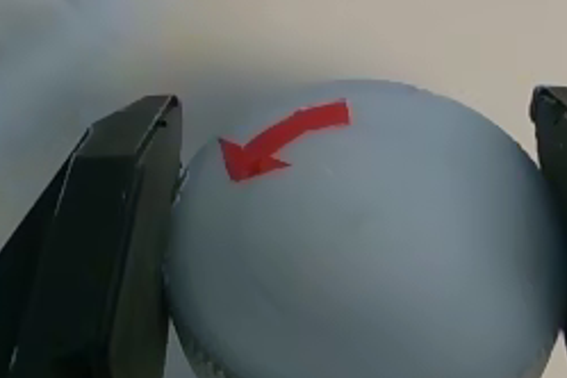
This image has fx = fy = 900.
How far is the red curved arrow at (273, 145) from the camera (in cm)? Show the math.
Actual size ≈ 1.7 cm
Edge pixels: (227, 163), (350, 116)
Size in pixels = √((350 - 227)² + (163 - 116)²) = 132 px
Depth = focal length · actual size / size in pixels = 900 · 1.7 / 132 = 11.6 cm
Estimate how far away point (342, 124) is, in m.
0.117
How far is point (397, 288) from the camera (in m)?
0.101
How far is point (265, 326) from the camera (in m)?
0.101
